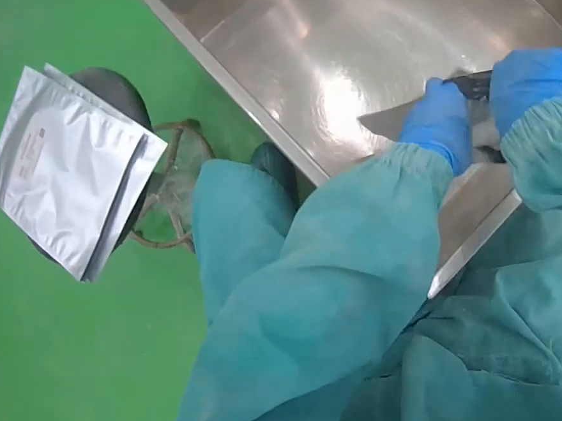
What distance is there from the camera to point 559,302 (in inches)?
14.94

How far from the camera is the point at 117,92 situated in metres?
0.55

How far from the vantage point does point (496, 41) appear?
2.895ft

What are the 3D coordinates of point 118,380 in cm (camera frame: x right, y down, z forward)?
(-44.9, 40.4, 87.9)

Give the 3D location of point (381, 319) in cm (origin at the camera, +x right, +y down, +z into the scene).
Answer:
(8.1, 9.1, 31.1)

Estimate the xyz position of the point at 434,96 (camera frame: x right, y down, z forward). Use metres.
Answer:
(0.150, -0.120, 0.367)

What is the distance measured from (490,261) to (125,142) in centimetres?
53.2

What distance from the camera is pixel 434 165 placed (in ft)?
0.97

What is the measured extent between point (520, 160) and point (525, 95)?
5.5 centimetres

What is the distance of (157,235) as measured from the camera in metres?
0.98

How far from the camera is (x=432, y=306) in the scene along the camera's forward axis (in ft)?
1.61

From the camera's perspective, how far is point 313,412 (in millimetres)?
272

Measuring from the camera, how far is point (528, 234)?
0.43 m

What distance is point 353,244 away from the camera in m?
0.28
